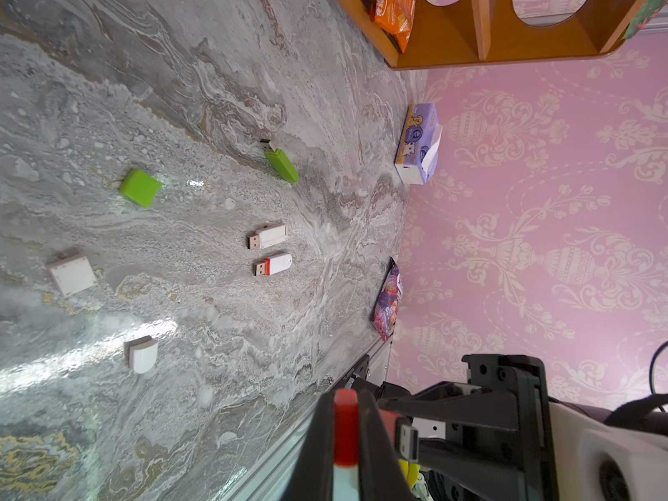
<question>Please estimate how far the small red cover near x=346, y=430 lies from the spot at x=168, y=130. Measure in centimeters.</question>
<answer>21.0 centimeters.</answer>
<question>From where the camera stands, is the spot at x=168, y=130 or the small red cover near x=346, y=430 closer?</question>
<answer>The small red cover near x=346, y=430.</answer>
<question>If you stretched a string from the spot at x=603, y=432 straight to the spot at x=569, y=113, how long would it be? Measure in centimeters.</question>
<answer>72.8 centimeters.</answer>
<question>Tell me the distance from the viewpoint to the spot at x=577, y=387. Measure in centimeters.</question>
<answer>64.4 centimeters.</answer>
